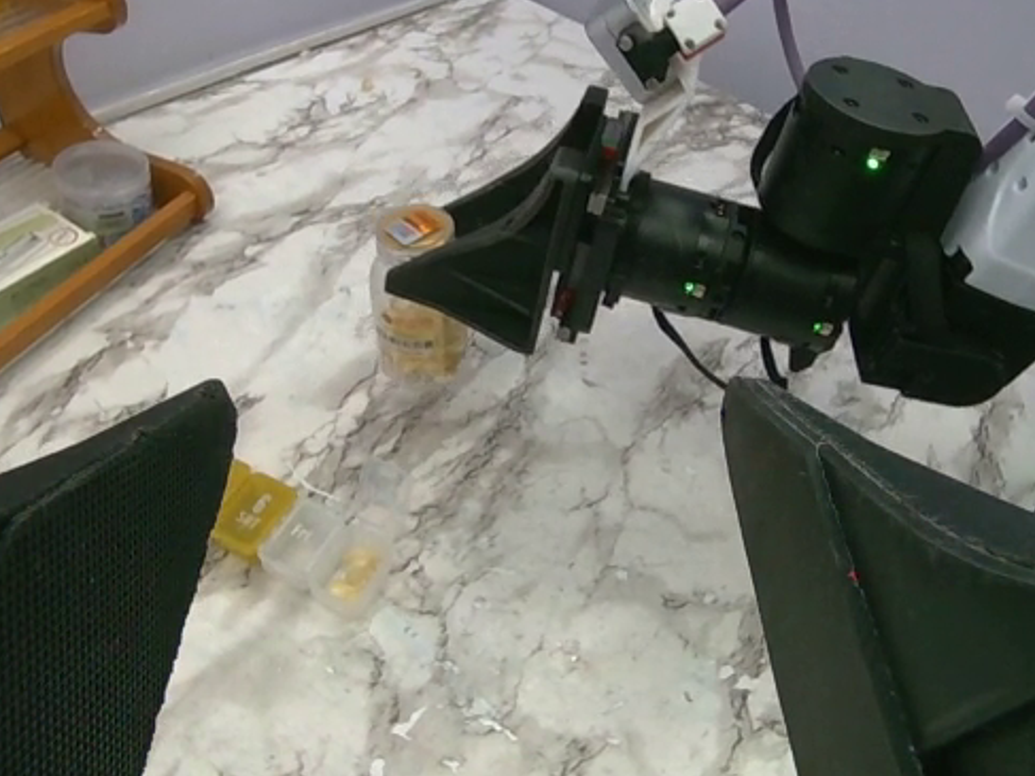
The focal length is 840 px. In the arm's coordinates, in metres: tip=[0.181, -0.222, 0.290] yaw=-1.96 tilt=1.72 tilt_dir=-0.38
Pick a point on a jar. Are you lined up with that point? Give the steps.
Jar: at (409, 311)
Going straight down, the gripper lands: below the image
Offset right in the image: about -0.030 m
Offset up in the image: about 0.208 m
Image right, in the arm's axes = (cos(yaw), sin(yaw)) = (cos(-1.96), sin(-1.96)) = (-0.379, -0.925)
Image up, in the arm's axes = (-sin(yaw), cos(yaw)) = (0.925, -0.379)
Move = offset right * image right + offset up * image up = -0.030 * (-0.379, -0.925) + 0.208 * (0.925, -0.379) = (0.204, -0.051) m
Goal = tip + move = (0.181, -0.222) + (0.204, -0.051) = (0.385, -0.273) m
Distance to move = sqrt(0.204^2 + (-0.051)^2) = 0.210 m
Lined up (within 0.02 m)? 0.210 >= 0.02, so no
